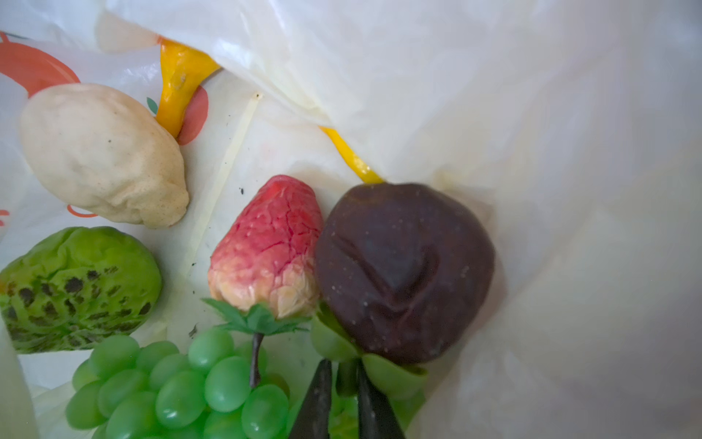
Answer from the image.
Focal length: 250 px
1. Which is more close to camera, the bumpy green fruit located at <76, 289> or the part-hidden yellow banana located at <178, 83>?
the bumpy green fruit
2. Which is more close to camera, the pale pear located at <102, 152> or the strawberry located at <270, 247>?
the strawberry
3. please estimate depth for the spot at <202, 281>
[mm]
about 167mm
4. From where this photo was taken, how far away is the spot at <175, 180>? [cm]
about 16.1cm
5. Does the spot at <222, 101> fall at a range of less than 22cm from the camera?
yep
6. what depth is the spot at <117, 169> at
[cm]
about 13.7cm
